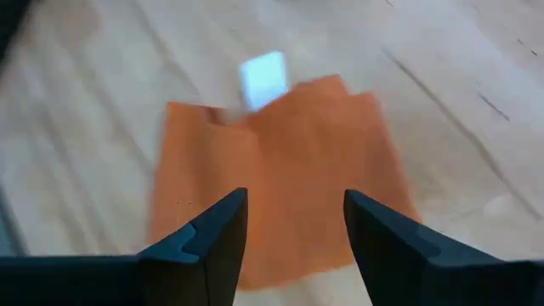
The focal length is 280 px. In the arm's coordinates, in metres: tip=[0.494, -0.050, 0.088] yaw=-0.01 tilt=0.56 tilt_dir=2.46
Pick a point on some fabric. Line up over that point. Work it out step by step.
Fabric: pixel (308, 149)
Spot straight below the gripper: (344, 179)
Gap right in the picture ≈ -0.025 m
Gap up in the picture ≈ 0.020 m
Picture right, in the arm's axes = (cos(yaw), sin(yaw)) = (cos(-0.01), sin(-0.01)) = (1.000, -0.010)
Picture up, in the arm's axes = (-sin(yaw), cos(yaw)) = (0.010, 1.000)
Move = gap right * picture right + gap up * picture up = -0.025 * (1.000, -0.010) + 0.020 * (0.010, 1.000) = (-0.025, 0.020) m
Goal = tip + move = (0.494, -0.050) + (-0.025, 0.020) = (0.469, -0.030) m
Distance to move = sqrt((-0.025)^2 + 0.020^2) = 0.032 m
Lined up before moving (within 0.02 m)? 0.032 >= 0.02, so no
